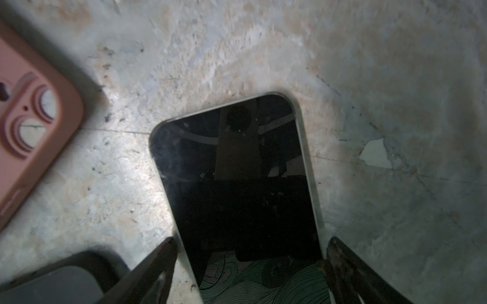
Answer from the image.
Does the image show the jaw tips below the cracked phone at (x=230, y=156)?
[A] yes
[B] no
A

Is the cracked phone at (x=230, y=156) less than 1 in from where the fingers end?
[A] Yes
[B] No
B

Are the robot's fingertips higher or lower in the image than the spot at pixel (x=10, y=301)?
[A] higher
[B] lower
A

